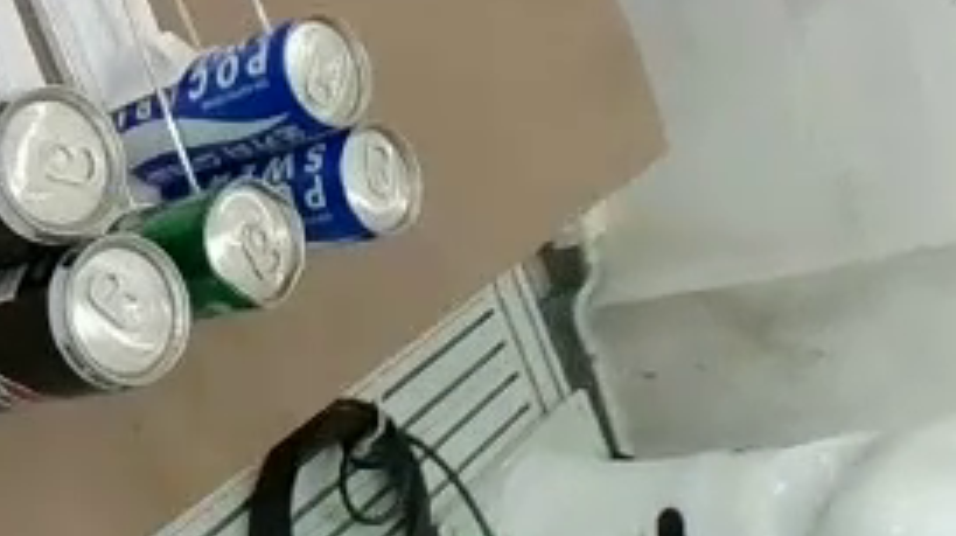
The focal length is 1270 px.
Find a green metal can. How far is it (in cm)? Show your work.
Position in the image: (232, 236)
Endpoints: (203, 195), (258, 305)
Apparent size = √((258 − 203)² + (305 − 195)²) = 123 px
Physical size ≈ 4.7 cm
Distance from the camera = focal length × physical size ÷ apparent size = 1270 × 4.7 ÷ 123 = 48.5 cm
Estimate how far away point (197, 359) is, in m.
0.64
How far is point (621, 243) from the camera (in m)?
2.25
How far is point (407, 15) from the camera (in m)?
0.80
